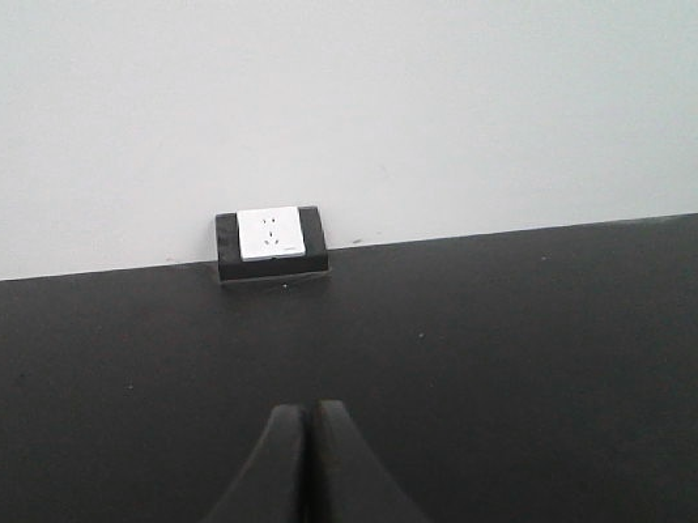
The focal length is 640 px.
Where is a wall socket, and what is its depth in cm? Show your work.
Pixel: (272, 241)
Edges: (239, 236), (301, 230)
Size in the image = √((301 - 239)² + (236 - 230)²) = 62 px
Real size ≈ 8.2 cm
Depth = focal length · real size / size in the image = 640 · 8.2 / 62 = 84.6 cm
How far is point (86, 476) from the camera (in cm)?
47.6
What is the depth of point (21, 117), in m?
0.81
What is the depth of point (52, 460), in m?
0.50
